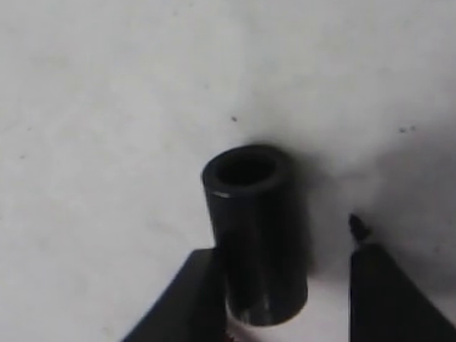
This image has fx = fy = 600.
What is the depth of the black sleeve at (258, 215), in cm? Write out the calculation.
Real span: about 3.6 cm
Endpoints: (244, 145), (280, 322)
Span in the image = sqrt((280 - 244)^2 + (322 - 145)^2) = 181 px
Distance from the camera = focal length * real span / span in the image = 600 * 3.6 / 181 = 11.9 cm
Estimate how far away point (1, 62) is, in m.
0.157
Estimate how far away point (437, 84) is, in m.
0.099
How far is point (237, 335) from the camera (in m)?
0.154
